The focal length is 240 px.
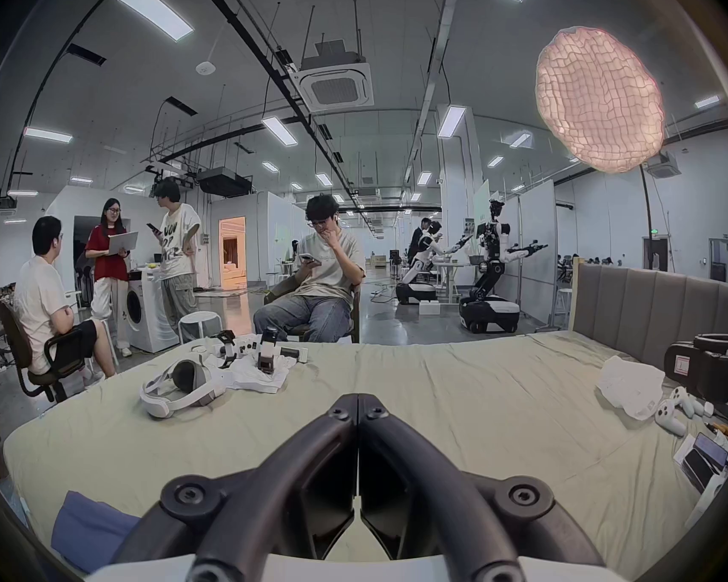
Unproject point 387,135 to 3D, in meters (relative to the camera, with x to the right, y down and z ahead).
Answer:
(0.703, -4.516, 6.055)

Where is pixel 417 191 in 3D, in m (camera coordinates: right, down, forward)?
(1.745, -3.210, 7.296)

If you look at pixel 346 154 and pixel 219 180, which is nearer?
pixel 219 180

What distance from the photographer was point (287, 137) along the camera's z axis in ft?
13.481

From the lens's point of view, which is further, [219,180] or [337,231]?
[219,180]

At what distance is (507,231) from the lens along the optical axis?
2.260 meters

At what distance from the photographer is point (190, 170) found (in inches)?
216.39

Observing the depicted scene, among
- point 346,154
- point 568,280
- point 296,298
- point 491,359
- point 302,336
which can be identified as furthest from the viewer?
point 346,154

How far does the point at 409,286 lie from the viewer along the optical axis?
4.124 meters

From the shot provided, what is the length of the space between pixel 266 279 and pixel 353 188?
4.139 metres

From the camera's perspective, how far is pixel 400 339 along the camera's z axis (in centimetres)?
253.2

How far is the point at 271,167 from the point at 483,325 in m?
7.685

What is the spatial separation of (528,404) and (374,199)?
797.1 centimetres

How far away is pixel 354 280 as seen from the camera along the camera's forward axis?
154.6 centimetres

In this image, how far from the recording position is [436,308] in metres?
3.431

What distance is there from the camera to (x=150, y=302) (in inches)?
67.57

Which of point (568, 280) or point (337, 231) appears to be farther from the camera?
point (568, 280)

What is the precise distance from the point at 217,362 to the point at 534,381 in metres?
1.073

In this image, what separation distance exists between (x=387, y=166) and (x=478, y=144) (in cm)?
327.0

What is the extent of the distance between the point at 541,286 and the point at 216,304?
596.4cm

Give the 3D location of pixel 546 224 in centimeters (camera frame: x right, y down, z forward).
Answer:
(219.8, -79.7, 229.3)

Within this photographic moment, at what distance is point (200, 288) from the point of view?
631.9cm

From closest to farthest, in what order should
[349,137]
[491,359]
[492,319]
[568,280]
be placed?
[491,359]
[492,319]
[568,280]
[349,137]
